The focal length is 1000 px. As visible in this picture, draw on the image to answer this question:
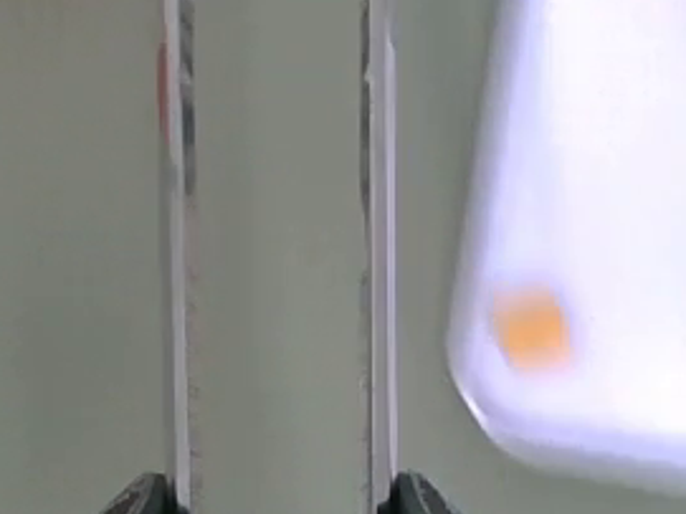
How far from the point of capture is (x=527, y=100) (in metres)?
0.405

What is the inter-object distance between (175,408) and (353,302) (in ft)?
0.280

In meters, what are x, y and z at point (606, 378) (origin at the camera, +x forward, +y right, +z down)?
(0.389, 0.103, 0.048)

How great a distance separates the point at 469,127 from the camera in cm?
40.9

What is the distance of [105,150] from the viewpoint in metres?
0.423

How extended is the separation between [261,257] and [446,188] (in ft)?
0.262

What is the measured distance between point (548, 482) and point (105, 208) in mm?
214

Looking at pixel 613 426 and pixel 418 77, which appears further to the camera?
pixel 418 77

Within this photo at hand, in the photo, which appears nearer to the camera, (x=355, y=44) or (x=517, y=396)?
(x=517, y=396)

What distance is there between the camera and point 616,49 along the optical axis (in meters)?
0.406

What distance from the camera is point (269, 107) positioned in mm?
418

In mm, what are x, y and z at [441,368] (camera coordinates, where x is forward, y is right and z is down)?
(397, 39, 45)

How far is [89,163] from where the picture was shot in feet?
1.387

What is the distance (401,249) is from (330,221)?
0.031 meters

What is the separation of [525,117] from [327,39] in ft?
0.287

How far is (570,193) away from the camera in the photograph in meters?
0.400

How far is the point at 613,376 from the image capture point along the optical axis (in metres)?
0.389

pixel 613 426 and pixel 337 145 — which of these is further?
pixel 337 145

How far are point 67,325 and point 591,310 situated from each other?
0.215 metres

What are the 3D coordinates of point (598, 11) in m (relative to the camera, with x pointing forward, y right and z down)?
(0.408, 0.101, -0.096)

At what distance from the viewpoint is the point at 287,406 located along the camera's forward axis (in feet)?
1.316
